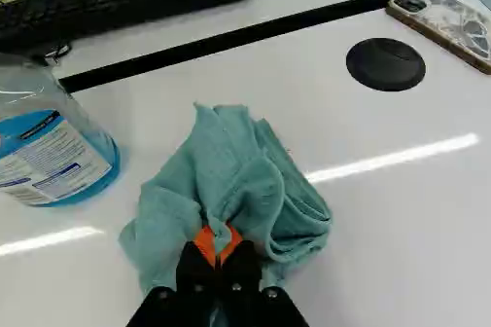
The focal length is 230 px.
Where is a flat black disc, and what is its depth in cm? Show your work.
Pixel: (384, 64)
Edges: (346, 65), (425, 65)
Span in the image = 425 - 346 = 79 px
Actual span ≈ 9.1 cm
Distance = focal length · actual span / span in the image = 230 · 9.1 / 79 = 26.5 cm
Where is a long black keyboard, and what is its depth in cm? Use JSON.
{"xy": [110, 6], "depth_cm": 33.0}
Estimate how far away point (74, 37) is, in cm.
35.5
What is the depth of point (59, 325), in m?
0.21
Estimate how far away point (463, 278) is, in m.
0.19
